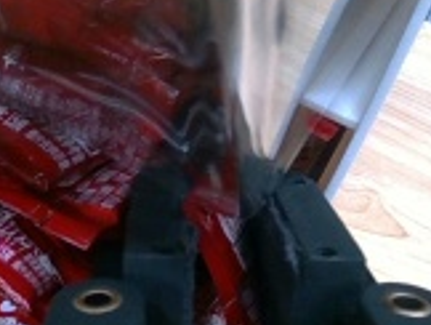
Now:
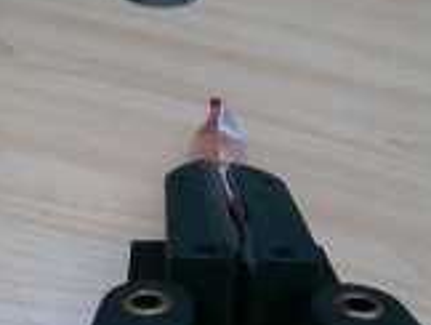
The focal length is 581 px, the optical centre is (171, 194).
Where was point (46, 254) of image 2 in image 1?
out of view
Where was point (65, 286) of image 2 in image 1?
out of view
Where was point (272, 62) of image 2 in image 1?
out of view
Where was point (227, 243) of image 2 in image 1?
on the gripper
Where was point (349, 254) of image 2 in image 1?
out of view
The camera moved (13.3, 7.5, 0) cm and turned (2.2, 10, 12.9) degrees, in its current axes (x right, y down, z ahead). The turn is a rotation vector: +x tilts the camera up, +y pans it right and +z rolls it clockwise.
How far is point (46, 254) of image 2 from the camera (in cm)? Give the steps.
Match in image 1: out of view, so can't triangulate
Depth ≈ 19.1 cm
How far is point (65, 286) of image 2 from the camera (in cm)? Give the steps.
Match in image 1: out of view, so can't triangulate
Depth ≈ 18.3 cm
